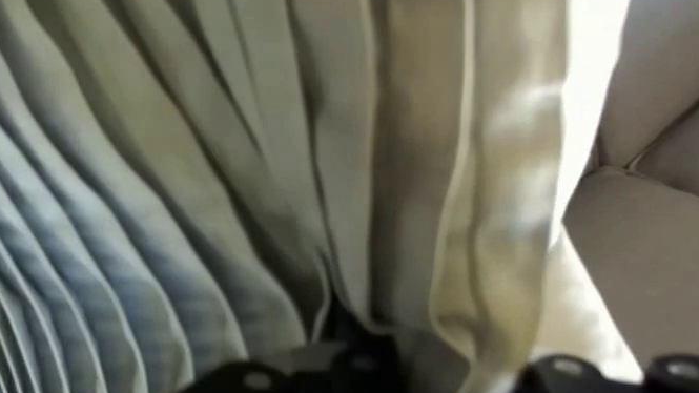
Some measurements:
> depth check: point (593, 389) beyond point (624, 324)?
no
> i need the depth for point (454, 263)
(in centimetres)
13.6
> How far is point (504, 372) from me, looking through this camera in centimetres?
12.8
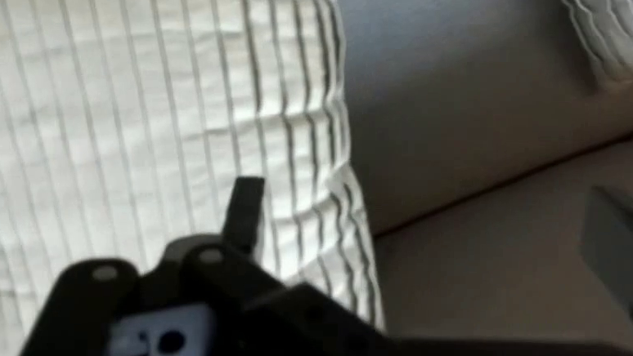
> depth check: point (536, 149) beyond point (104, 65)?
yes
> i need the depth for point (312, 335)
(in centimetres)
8.7
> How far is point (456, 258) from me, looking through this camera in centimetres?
43.5
